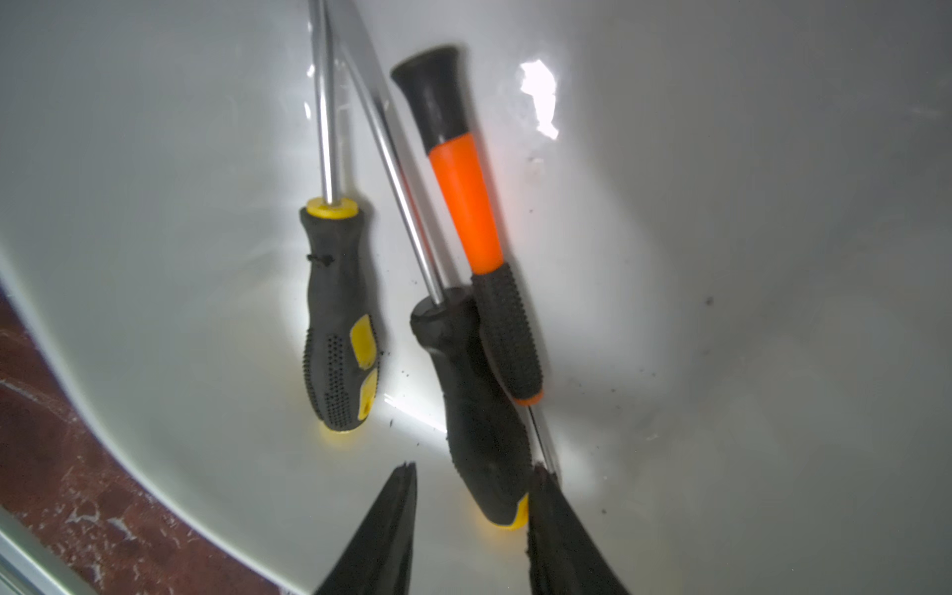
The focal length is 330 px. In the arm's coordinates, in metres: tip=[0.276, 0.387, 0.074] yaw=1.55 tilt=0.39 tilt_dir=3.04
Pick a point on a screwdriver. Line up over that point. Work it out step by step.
Screwdriver: pixel (474, 402)
Going straight down, the gripper lands at: (468, 447)
Gap right in the picture ≈ 0.002 m
Gap up in the picture ≈ 0.015 m
Picture right, in the arm's axes = (cos(yaw), sin(yaw)) = (cos(1.55), sin(1.55)) = (0.021, 1.000)
Picture up, in the arm's axes = (-sin(yaw), cos(yaw)) = (-1.000, 0.021)
Move = gap right × picture right + gap up × picture up = 0.002 × (0.021, 1.000) + 0.015 × (-1.000, 0.021) = (-0.015, 0.002) m
Target = tip + move = (0.276, 0.387) + (-0.015, 0.002) = (0.261, 0.389) m
Length of the move = √((-0.015)² + 0.002²) = 0.015 m
Lined up already (within 0.02 m)? 0.015 < 0.02, so yes
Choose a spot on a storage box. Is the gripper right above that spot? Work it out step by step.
Storage box: pixel (154, 154)
Going straight down, the gripper lands at: (468, 447)
Gap right in the picture ≈ -0.077 m
Gap up in the picture ≈ 0.081 m
Picture right, in the arm's axes = (cos(yaw), sin(yaw)) = (cos(1.55), sin(1.55)) = (0.021, 1.000)
Picture up, in the arm's axes = (-sin(yaw), cos(yaw)) = (-1.000, 0.021)
Move = gap right × picture right + gap up × picture up = -0.077 × (0.021, 1.000) + 0.081 × (-1.000, 0.021) = (-0.083, -0.075) m
Target = tip + move = (0.276, 0.387) + (-0.083, -0.075) = (0.193, 0.312) m
Length of the move = √((-0.083)² + (-0.075)²) = 0.112 m
Lined up (within 0.02 m)? 0.112 ≥ 0.02, so no
